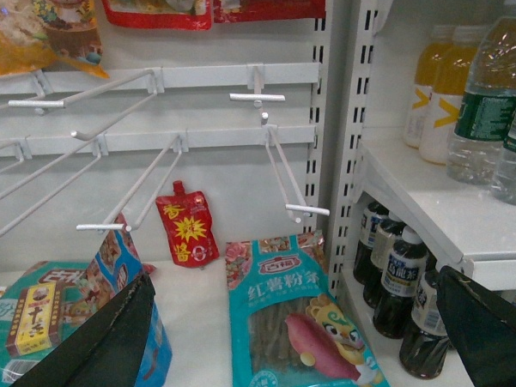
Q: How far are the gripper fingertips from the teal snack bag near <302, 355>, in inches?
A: 15.8 inches
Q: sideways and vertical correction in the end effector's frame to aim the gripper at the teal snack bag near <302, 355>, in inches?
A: 1.9 inches to the right, then 12.9 inches down
